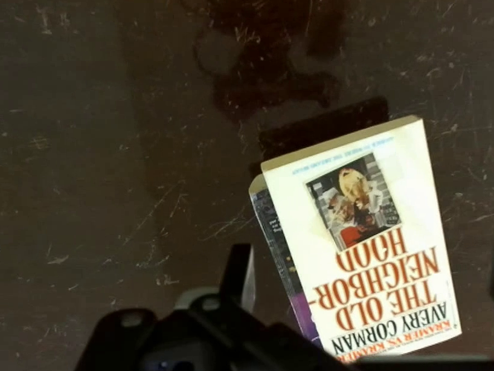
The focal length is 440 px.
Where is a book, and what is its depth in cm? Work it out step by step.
Location: (343, 194)
Endpoints: (279, 271), (441, 224)
Span in the image = √((441 - 279)² + (271 - 224)²) = 169 px
Actual span ≈ 11.8 cm
Depth = focal length × actual span / span in the image = 440 × 11.8 / 169 = 30.7 cm
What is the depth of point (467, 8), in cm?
29.3
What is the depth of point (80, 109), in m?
0.298
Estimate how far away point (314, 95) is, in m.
0.308
